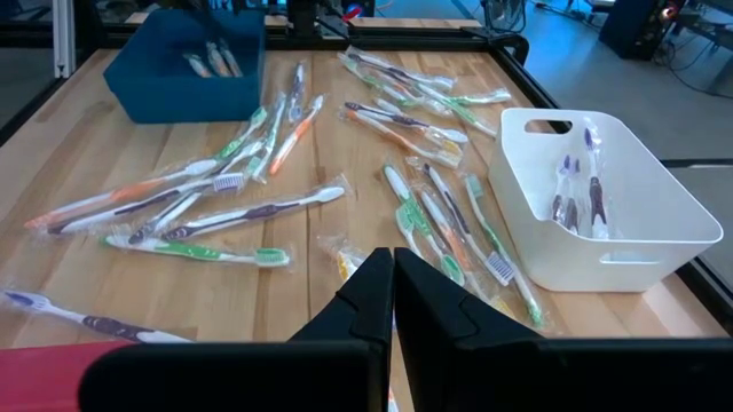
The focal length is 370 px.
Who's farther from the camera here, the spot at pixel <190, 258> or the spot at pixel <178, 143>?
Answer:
the spot at pixel <178, 143>
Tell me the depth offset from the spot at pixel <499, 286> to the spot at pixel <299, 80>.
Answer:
~260mm
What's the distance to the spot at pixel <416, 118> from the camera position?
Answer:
~527mm
